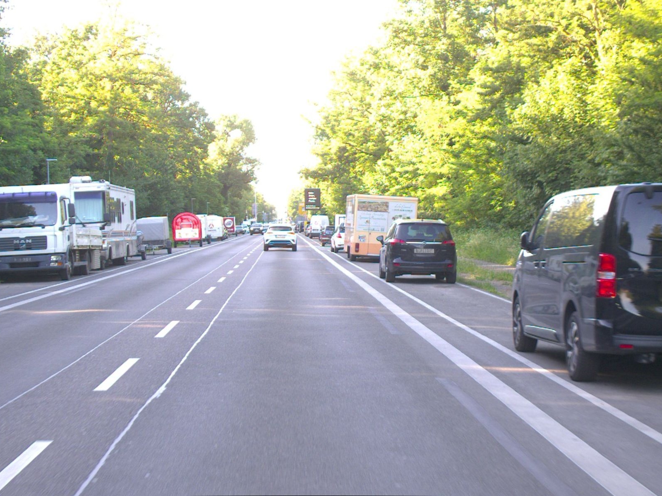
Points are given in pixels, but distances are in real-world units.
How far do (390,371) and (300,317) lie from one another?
26.8ft

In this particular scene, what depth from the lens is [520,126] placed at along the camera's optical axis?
54.1 metres

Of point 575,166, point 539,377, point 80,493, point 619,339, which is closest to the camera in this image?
point 80,493

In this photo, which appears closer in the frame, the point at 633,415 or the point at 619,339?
the point at 633,415

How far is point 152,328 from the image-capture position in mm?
19907

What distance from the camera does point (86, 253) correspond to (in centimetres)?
4232

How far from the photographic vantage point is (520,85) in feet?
187

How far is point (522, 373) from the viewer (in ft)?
48.4

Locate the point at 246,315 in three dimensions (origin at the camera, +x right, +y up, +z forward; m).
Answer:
(-1.37, -1.10, 23.14)

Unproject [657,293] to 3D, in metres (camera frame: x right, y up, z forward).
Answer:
(2.94, -0.41, 12.86)

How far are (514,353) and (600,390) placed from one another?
12.2ft

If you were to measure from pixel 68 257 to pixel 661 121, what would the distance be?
54.7 ft

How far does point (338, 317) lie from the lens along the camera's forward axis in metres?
22.8

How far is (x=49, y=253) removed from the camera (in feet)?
132

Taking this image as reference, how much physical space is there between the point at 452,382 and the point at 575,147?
1349 inches

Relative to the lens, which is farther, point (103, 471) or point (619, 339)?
point (619, 339)

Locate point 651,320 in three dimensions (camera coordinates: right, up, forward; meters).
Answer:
(2.89, -0.65, 12.84)

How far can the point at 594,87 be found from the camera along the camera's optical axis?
48.3 m

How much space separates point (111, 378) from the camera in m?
13.8

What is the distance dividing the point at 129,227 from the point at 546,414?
42.7m

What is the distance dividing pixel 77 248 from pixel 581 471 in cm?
3276

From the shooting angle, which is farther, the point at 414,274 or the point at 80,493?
the point at 414,274

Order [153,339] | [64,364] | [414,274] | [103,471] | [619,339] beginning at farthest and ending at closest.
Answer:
[414,274]
[153,339]
[64,364]
[619,339]
[103,471]
